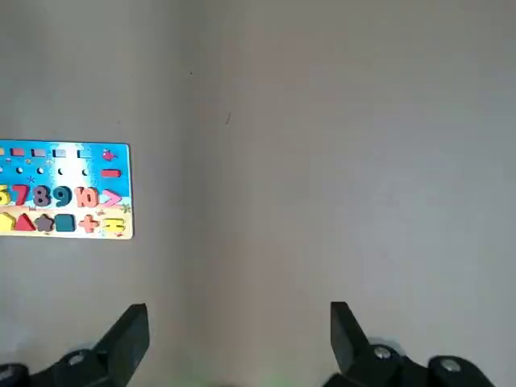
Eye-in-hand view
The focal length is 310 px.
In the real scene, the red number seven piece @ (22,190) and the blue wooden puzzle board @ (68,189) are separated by 8.7 cm, point to point.
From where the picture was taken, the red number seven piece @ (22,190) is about 57.3 cm away.
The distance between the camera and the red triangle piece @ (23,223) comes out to 58.5 cm.
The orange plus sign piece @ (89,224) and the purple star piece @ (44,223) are 8.5 cm apart.
